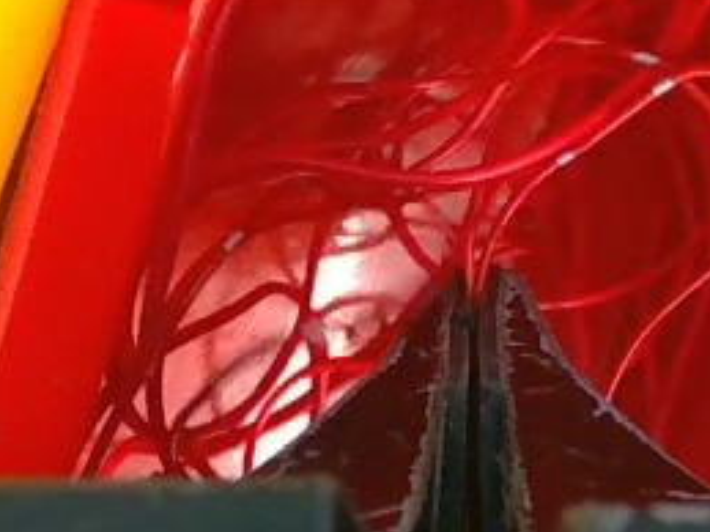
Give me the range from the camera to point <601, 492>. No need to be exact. Approximately 0.08m.
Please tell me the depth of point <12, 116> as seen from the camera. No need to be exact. Approximately 0.09m.
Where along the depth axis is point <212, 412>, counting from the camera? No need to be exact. Approximately 0.18m.
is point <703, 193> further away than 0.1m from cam Yes.
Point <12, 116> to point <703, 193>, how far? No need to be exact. Approximately 0.13m.
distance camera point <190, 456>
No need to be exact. Approximately 0.18m.
